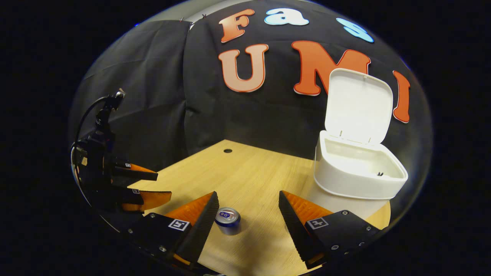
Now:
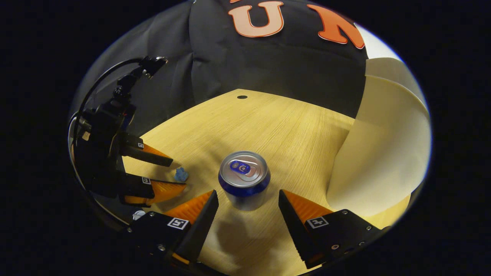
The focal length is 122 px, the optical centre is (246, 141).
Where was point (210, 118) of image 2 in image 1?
[201, 171]
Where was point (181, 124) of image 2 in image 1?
[177, 173]
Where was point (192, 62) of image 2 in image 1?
[185, 111]
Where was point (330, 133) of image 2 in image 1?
[297, 182]
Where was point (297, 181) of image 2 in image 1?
[265, 221]
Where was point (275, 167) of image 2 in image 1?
[250, 212]
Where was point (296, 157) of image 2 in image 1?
[265, 204]
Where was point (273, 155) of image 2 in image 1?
[248, 203]
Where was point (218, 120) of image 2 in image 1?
[207, 173]
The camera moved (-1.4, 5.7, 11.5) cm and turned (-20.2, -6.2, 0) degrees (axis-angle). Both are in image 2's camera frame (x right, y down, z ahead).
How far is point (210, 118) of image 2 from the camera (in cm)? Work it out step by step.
In image 1: (201, 171)
Lens distortion: too large to triangulate
Depth by eye: about 40.9 cm
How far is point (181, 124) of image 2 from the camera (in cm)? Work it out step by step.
In image 1: (177, 173)
Lens distortion: too large to triangulate
Depth by eye: about 38.9 cm
